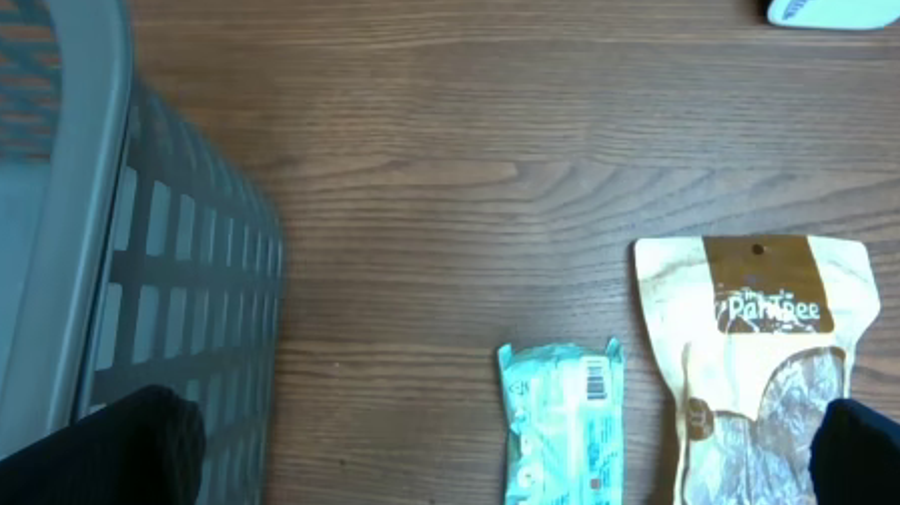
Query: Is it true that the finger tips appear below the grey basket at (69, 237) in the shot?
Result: Yes.
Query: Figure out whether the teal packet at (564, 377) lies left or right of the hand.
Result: Going by the photo, right.
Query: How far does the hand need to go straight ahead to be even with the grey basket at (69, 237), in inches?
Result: It's 2.4 inches.
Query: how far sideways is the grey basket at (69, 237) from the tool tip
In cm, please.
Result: Roughly 10.1 centimetres left for the grey basket at (69, 237).
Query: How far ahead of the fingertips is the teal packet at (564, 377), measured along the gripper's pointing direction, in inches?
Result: Around 9.3 inches to go.
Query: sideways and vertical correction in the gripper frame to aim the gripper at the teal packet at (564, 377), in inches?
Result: The sideways and vertical offset from the gripper's axis to the teal packet at (564, 377) is 1.5 inches right and 7.8 inches down.
